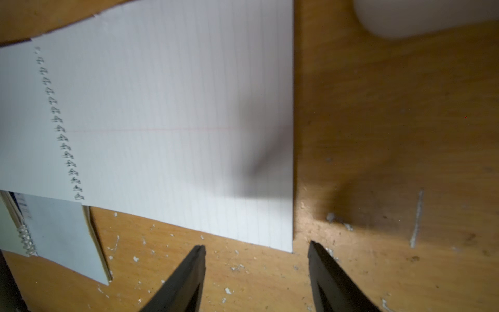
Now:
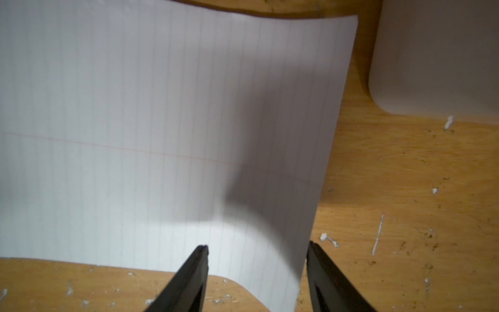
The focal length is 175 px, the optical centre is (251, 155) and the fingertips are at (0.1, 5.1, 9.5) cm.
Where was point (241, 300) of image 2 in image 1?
[253, 272]
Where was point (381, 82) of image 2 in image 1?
[358, 3]
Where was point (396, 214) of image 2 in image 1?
[449, 190]
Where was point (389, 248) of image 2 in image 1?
[442, 241]
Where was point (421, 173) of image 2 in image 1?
[490, 122]
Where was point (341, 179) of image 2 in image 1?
[341, 145]
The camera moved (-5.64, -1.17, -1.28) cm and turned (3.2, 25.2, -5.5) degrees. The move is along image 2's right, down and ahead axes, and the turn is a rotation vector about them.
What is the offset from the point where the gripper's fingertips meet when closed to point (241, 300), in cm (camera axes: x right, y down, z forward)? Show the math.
Match in image 1: (253, 272)
Lens distortion: small
Corrected for the turn = (253, 272) rotated by (-3.2, -25.2, 5.5) degrees = (155, 298)
Parallax in x = 155 - 241 = -86 px
Pixels from centre = 155 - 251 = -96 px
Depth = (focal length · move right - pixels from centre · move ahead) / parallax = (175 · (-5.64) - (-96) · (-1.28)) / (-86) = (-987 - 122.88) / (-86) = -1109.88 / (-86) = 12.9 cm
Right of the camera ≈ -0.7 cm
Down from the camera ≈ 10.0 cm
Offset = (right, down, depth) - fingertips = (-0.7, 10.0, 12.9) - (0.1, 5.1, 9.5) = (-0.8, 4.9, 3.4) cm
Between the fingers? no
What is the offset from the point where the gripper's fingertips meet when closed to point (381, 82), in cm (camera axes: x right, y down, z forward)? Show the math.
Match in image 1: (358, 3)
Lens distortion: small
Corrected for the turn = (358, 3) rotated by (-3.2, -25.2, 5.5) degrees = (279, 46)
Parallax in x = 279 - 381 = -102 px
Pixels from centre = 279 - 251 = 28 px
Depth = (focal length · move right - pixels from centre · move ahead) / parallax = (175 · (-5.64) - 28 · (-1.28)) / (-102) = (-987 - (-35.84)) / (-102) = -951.16 / (-102) = 9.3 cm
Right of the camera ≈ 6.9 cm
Down from the camera ≈ -3.6 cm
Offset = (right, down, depth) - fingertips = (6.9, -3.6, 9.3) - (0.1, 5.1, 9.5) = (6.8, -8.7, -0.2) cm
Between the fingers? no
